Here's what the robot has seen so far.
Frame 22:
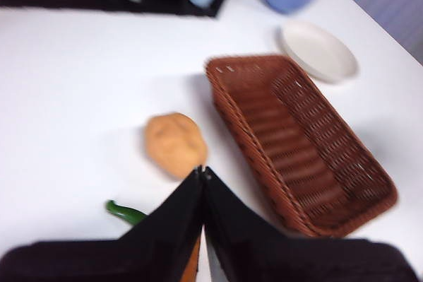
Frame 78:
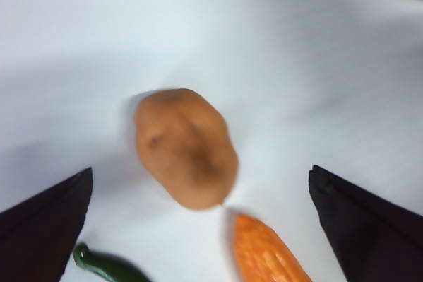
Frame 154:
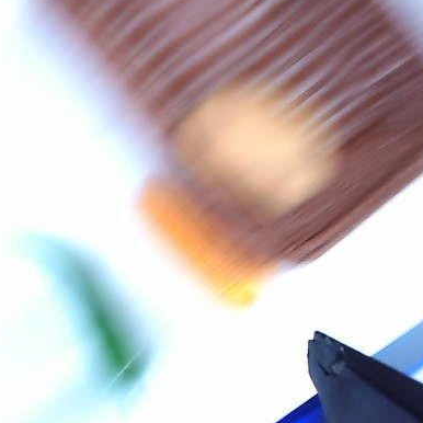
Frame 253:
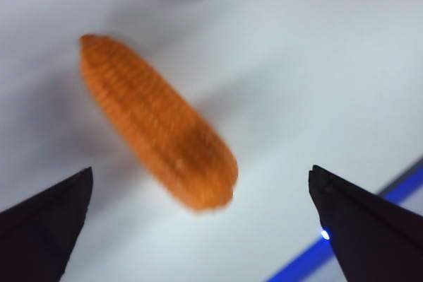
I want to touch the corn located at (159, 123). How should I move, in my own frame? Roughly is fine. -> Left 2 centimeters, then up 0 centimeters, then forward 6 centimeters.
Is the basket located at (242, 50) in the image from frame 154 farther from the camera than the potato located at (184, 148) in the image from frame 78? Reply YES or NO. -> YES.
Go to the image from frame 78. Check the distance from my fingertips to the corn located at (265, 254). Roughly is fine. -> Around 12 centimeters.
